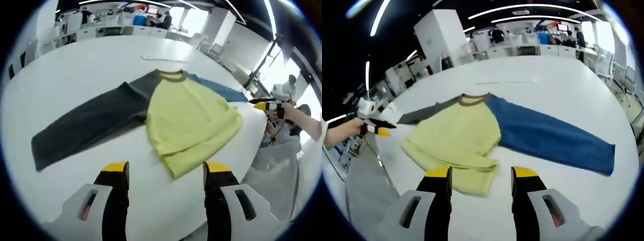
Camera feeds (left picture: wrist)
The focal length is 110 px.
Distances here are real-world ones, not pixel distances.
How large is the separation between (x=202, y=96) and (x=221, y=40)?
15.598ft

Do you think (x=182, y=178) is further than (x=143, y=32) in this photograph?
No

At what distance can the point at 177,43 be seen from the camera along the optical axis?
0.90 meters

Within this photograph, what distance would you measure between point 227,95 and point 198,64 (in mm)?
290

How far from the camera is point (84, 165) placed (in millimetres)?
131

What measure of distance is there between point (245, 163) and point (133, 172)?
0.992 feet

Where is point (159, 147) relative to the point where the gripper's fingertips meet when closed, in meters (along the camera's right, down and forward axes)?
(-0.008, 0.005, 0.069)

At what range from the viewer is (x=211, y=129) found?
0.27 m

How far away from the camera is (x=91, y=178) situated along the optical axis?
4.87 inches

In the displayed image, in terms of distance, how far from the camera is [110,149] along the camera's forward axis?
0.552ft

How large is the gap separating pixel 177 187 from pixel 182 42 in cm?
133.2

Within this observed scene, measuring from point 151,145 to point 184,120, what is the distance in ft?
0.35

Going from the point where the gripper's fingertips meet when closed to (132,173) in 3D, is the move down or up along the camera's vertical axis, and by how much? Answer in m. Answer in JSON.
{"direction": "down", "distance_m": 0.044}

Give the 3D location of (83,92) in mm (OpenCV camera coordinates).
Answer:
(-222, -67, 222)

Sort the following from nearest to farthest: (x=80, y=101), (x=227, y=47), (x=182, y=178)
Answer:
(x=182, y=178), (x=80, y=101), (x=227, y=47)

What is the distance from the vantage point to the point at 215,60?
116.46 inches

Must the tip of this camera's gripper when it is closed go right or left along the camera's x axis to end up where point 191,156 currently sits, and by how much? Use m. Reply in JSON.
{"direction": "right", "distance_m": 0.054}

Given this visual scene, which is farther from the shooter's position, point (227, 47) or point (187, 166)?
point (227, 47)

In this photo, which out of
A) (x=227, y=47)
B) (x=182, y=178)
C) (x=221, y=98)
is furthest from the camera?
(x=227, y=47)

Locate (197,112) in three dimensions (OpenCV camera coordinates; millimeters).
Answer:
(92, -13, 292)

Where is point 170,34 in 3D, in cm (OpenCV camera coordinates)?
(13.3, -222.7, 222.5)

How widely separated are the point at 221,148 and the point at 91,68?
1.624 feet

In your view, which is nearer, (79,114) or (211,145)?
(79,114)

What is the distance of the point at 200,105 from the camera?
1.045ft

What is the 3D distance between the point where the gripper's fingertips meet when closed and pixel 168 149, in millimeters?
69

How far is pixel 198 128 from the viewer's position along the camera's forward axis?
253 millimetres

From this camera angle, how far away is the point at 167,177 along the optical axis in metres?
0.17
